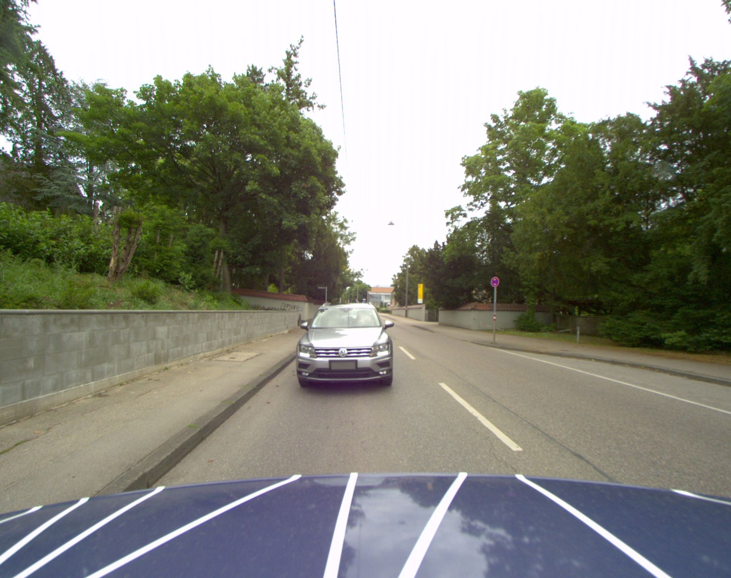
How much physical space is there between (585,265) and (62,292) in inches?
671

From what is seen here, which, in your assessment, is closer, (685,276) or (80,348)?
(80,348)

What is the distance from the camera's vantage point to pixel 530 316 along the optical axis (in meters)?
22.7

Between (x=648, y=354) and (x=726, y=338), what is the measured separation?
2.24 m

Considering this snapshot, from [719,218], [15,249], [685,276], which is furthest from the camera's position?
[685,276]

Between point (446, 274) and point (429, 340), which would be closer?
point (429, 340)

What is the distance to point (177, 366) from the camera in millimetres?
6881

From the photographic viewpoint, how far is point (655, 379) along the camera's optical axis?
8261 millimetres

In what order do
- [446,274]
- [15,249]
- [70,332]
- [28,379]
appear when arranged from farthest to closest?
1. [446,274]
2. [15,249]
3. [70,332]
4. [28,379]

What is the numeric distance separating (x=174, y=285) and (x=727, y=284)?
69.3ft

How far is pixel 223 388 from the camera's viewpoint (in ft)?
19.3

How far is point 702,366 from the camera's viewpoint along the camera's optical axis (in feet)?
32.2

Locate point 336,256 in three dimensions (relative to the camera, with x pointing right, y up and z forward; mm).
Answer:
(-2513, 2668, 27205)

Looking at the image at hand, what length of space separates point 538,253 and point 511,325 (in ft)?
32.7

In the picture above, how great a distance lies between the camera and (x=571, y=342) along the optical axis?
16322mm

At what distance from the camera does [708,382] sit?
7.75m

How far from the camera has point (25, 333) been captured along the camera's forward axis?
3.64 metres

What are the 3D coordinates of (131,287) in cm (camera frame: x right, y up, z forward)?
(-661, 2, 887)

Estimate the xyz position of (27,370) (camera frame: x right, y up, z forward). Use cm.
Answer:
(-402, -97, 363)

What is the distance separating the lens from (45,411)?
150 inches

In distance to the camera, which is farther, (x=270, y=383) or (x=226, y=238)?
(x=226, y=238)

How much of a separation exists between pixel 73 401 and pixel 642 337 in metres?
17.5

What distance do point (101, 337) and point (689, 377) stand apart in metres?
12.7
